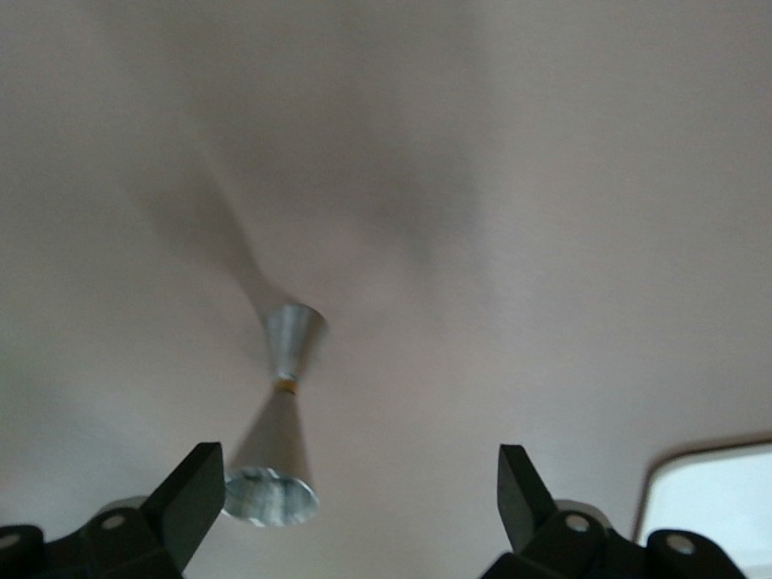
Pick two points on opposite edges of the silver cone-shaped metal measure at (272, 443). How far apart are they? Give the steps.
Real size ≈ 12.3 cm
Endpoints: (270, 525), (276, 311)
Apparent size = √((276 − 270)² + (525 − 311)²) = 214 px
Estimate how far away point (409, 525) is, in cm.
47.8
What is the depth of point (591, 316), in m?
0.30
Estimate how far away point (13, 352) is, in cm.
30.6
